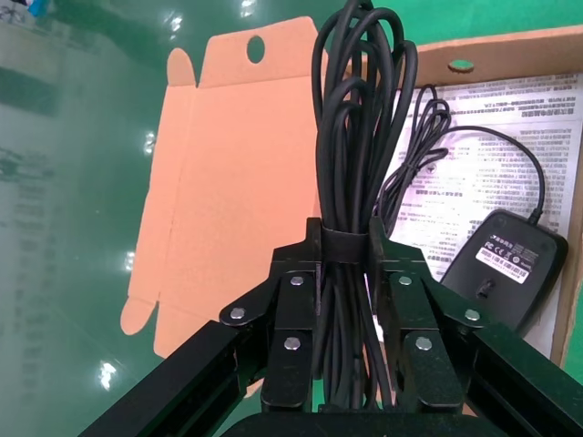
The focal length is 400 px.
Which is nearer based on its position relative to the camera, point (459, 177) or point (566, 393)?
point (566, 393)

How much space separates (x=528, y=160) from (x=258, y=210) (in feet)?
0.746

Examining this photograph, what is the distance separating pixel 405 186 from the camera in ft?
0.922

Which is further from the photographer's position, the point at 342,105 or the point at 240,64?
the point at 240,64

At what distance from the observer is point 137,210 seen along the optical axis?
1.704 ft

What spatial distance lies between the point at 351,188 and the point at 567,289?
163mm

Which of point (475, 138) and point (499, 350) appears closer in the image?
point (499, 350)

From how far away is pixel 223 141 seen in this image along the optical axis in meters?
0.416

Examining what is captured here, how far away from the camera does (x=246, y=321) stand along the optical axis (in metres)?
0.105

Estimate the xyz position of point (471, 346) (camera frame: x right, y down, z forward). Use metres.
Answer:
(0.047, 0.033, 0.100)

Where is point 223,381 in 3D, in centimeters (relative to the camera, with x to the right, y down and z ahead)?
(-1.7, 4.0, 9.8)

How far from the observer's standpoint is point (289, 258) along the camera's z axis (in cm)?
13.7

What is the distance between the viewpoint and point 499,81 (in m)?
0.254

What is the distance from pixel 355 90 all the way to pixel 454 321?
0.089 m

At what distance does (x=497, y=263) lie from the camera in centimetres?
22.2

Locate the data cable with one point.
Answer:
(360,137)

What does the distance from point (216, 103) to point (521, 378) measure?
40.1 cm

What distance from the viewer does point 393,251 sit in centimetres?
13.7
